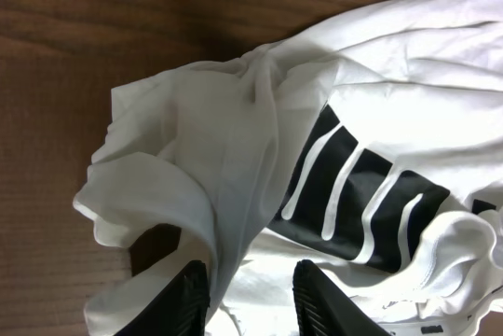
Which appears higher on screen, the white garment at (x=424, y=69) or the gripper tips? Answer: In the frame, the white garment at (x=424, y=69) appears higher than the gripper tips.
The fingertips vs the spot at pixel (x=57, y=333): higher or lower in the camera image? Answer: In the camera image, the fingertips appear higher than the spot at pixel (x=57, y=333).
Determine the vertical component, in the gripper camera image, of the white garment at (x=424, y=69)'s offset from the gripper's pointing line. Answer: Move 0.042 meters up.
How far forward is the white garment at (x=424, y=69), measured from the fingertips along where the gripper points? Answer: Around 0.147 meters forward.
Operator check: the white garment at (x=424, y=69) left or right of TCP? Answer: I'd say right.
